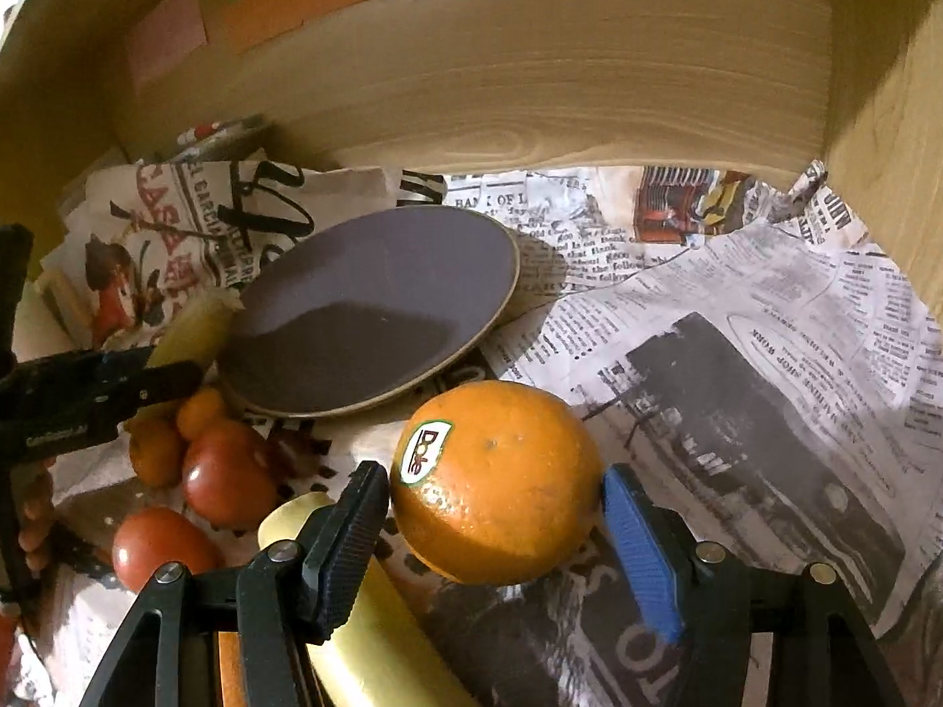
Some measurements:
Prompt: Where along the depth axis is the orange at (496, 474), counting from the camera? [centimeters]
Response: approximately 10.3 centimeters

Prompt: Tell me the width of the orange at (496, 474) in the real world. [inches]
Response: approximately 2.3 inches

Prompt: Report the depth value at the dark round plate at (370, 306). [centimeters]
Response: approximately 23.8 centimeters

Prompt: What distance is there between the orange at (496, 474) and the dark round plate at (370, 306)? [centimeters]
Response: approximately 16.6 centimeters

